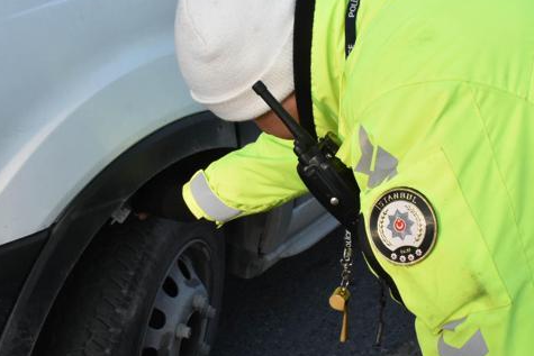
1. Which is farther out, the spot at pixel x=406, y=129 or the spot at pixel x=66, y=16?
spot at pixel x=66, y=16
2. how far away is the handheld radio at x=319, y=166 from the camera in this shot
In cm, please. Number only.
158
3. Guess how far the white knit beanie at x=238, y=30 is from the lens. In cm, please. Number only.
147
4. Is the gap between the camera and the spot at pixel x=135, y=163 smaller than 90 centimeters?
No
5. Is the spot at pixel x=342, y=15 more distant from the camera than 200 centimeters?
No
